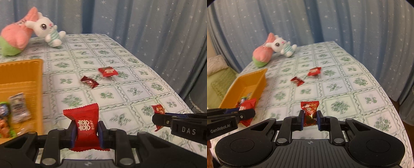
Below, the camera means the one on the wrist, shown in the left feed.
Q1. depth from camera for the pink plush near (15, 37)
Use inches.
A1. Depth: 16.0 in.

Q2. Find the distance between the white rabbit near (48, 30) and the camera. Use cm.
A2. I'd say 50.1 cm.

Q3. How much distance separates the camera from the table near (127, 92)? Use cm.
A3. Maybe 39.5 cm.

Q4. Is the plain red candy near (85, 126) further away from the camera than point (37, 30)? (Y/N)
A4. N

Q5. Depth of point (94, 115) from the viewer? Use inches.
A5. It's 5.8 in away.

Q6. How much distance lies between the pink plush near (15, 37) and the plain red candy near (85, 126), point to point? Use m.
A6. Looks like 0.475 m.

